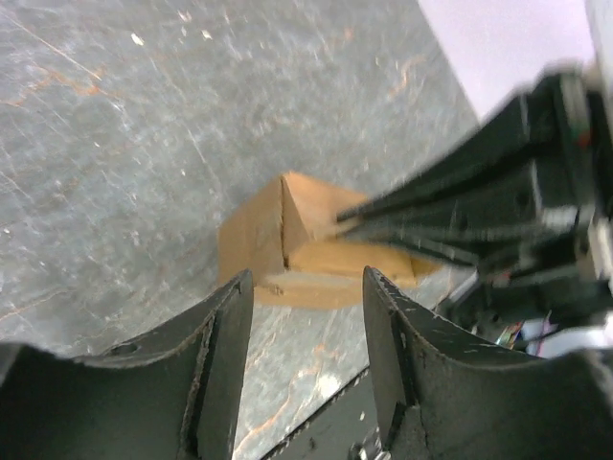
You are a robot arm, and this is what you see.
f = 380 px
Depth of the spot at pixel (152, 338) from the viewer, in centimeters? Looks like 8.3 cm.
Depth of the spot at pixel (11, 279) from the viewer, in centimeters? Looks like 21.5 cm.
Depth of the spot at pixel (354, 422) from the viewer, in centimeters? Looks like 31.9 cm.
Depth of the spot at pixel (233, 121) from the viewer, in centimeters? Looks like 34.6 cm.
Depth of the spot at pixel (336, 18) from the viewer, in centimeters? Looks like 50.7 cm.
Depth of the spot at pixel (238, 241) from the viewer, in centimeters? Looks like 26.2 cm.
